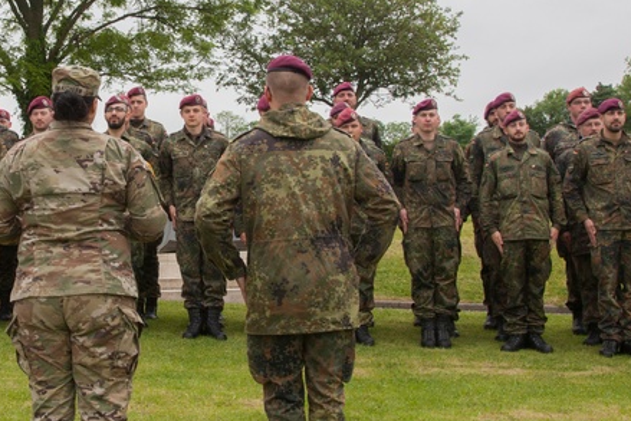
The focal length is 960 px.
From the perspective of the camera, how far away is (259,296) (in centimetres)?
448

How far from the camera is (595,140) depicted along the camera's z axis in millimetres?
9869

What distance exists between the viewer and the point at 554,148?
37.0 ft

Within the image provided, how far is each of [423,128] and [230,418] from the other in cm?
464

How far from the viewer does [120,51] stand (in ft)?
81.1

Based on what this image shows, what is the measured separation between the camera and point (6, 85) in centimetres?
2426

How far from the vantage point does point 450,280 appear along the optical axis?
9930 millimetres

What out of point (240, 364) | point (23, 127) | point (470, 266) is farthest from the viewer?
point (23, 127)

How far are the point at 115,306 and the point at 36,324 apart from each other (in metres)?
0.35

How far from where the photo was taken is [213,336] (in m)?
9.66

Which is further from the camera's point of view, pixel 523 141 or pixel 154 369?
pixel 523 141

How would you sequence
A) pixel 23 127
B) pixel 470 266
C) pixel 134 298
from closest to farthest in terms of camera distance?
pixel 134 298 < pixel 470 266 < pixel 23 127

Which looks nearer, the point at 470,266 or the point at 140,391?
the point at 140,391

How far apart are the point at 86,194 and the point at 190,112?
5.68 metres

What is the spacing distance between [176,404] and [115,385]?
2.54m

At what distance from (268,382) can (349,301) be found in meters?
0.54

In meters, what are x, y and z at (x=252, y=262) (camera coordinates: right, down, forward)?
(-0.31, 0.25, 4.59)

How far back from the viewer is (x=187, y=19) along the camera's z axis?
2601 cm

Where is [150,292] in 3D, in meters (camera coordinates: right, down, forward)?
(-1.85, 0.92, 10.61)

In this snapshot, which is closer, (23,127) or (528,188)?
(528,188)

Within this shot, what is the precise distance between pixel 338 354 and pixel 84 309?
1206mm

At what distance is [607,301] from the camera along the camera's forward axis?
958cm

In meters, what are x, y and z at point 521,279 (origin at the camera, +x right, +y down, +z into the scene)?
(1.93, 0.65, 9.69)
